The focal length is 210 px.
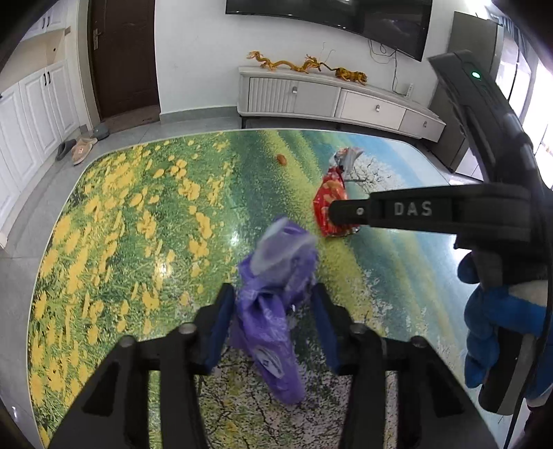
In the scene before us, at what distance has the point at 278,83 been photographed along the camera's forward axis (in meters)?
1.037

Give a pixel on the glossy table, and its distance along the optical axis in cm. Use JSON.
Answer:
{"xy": [144, 207], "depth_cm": 17.7}

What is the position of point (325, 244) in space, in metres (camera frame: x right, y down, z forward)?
(0.042, 0.009, 0.169)

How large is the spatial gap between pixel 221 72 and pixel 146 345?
160.6 cm

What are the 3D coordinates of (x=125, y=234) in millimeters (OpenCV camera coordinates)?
(-132, 1, 157)

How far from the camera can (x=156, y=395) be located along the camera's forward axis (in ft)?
0.282

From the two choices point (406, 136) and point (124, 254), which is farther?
point (406, 136)

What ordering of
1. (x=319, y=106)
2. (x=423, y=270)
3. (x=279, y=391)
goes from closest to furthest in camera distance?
(x=279, y=391)
(x=423, y=270)
(x=319, y=106)

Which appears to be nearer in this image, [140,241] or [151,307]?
[151,307]

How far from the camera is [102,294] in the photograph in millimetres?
120

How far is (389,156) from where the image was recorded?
0.288m

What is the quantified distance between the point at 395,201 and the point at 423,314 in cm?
11.9

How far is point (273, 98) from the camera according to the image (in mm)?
1118

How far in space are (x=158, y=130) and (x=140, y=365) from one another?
167.6 centimetres

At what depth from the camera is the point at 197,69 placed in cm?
107.5

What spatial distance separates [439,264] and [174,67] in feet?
5.556

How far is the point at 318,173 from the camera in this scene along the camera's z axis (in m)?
0.229

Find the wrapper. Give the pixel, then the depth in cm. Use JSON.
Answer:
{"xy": [326, 202], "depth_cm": 18.1}

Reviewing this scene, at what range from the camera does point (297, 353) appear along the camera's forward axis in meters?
0.116
